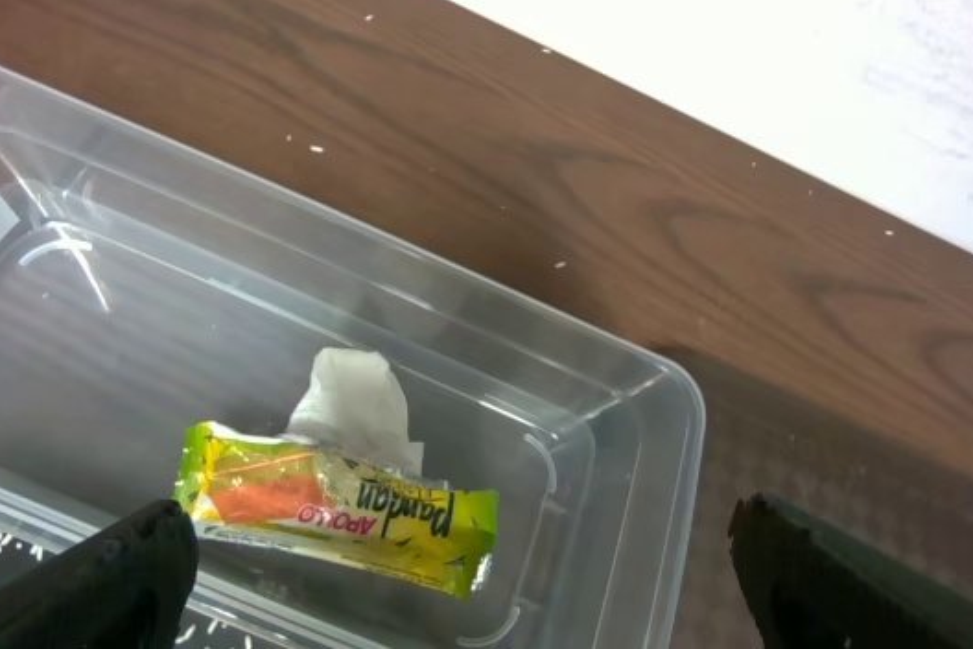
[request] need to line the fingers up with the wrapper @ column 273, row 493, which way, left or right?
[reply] Left
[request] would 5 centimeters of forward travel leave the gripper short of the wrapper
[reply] Yes
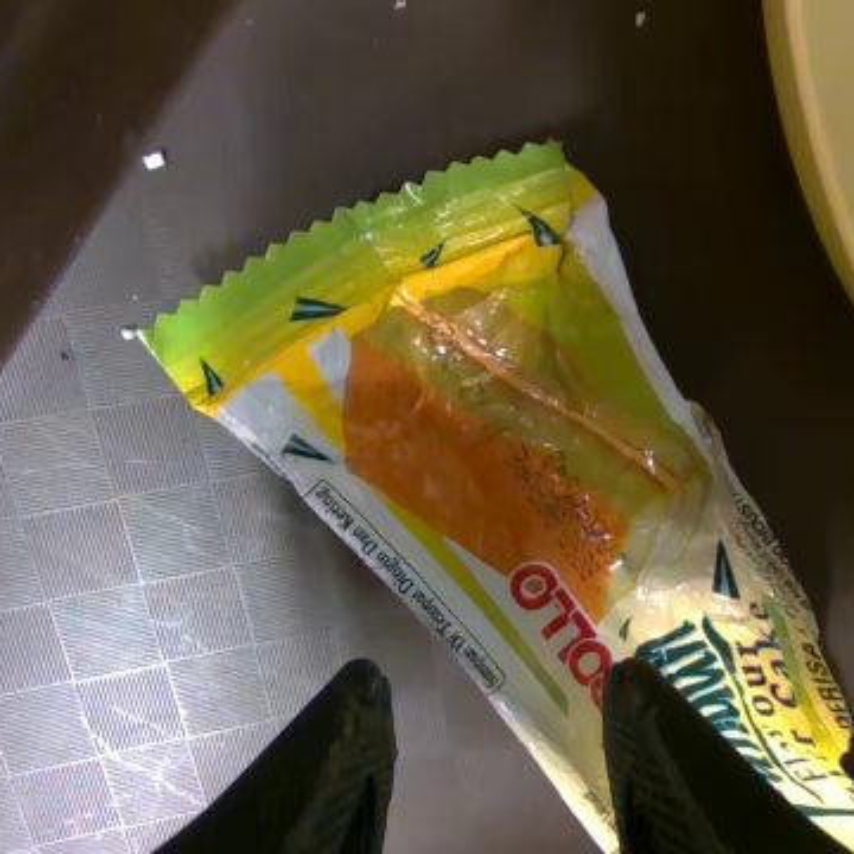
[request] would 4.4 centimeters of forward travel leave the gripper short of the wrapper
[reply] No
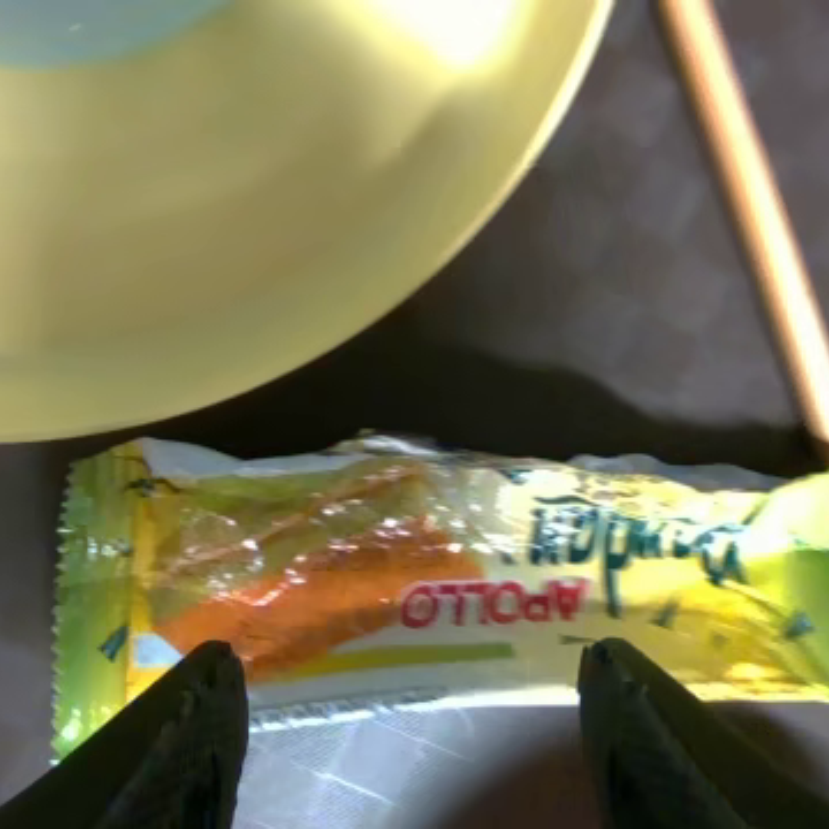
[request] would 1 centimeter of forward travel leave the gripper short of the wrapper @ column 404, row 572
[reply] Yes
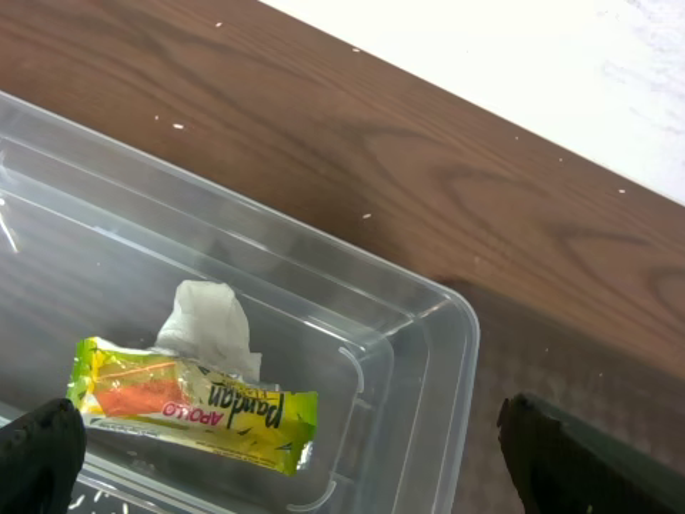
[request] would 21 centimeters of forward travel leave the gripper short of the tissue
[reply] No
